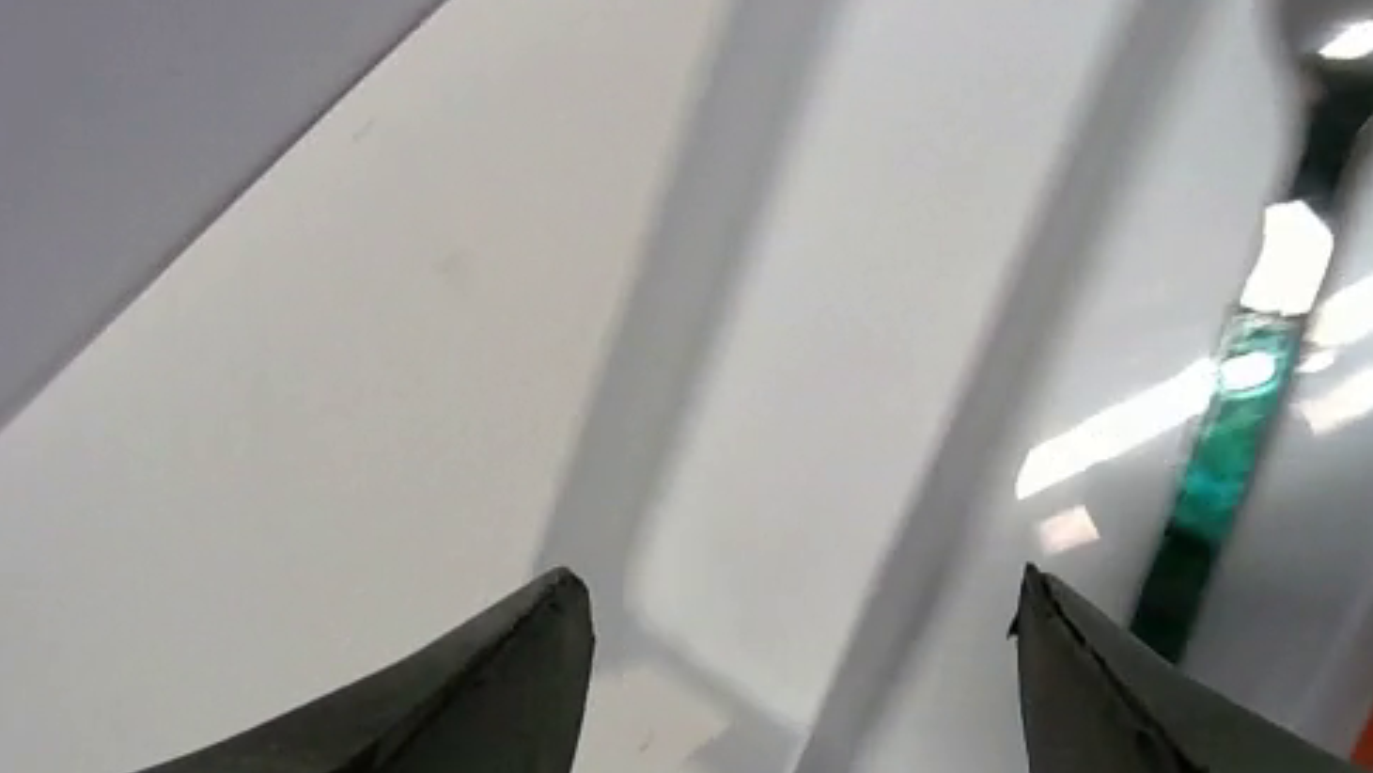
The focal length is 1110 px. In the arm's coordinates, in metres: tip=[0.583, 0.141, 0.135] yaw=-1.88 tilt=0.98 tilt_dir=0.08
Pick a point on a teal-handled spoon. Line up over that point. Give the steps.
Teal-handled spoon: pixel (1272, 323)
Where the gripper would land: (1060, 549)
Gap right in the picture ≈ 0.044 m
Gap up in the picture ≈ 0.048 m
Picture right, in the arm's axes = (cos(yaw), sin(yaw)) = (cos(-1.88), sin(-1.88)) = (-0.304, -0.953)
Picture up, in the arm's axes = (-sin(yaw), cos(yaw)) = (0.953, -0.304)
Move = gap right × picture right + gap up × picture up = 0.044 × (-0.304, -0.953) + 0.048 × (0.953, -0.304) = (0.032, -0.057) m
Goal = tip + move = (0.583, 0.141) + (0.032, -0.057) = (0.615, 0.084) m
Length of the move = √(0.032² + (-0.057)²) = 0.065 m
Lined up already (within 0.02 m)? 0.065 ≥ 0.02, so no
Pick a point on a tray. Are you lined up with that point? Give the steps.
Tray: pixel (934, 348)
Where the gripper would land: (1060, 549)
Gap right in the picture ≈ -0.030 m
Gap up in the picture ≈ 0.045 m
Picture right, in the arm's axes = (cos(yaw), sin(yaw)) = (cos(-1.88), sin(-1.88)) = (-0.304, -0.953)
Picture up, in the arm's axes = (-sin(yaw), cos(yaw)) = (0.953, -0.304)
Move = gap right × picture right + gap up × picture up = -0.030 × (-0.304, -0.953) + 0.045 × (0.953, -0.304) = (0.052, 0.015) m
Goal = tip + move = (0.583, 0.141) + (0.052, 0.015) = (0.635, 0.156) m
Length of the move = √(0.052² + 0.015²) = 0.054 m
Lined up (within 0.02 m)? 0.054 ≥ 0.02, so no
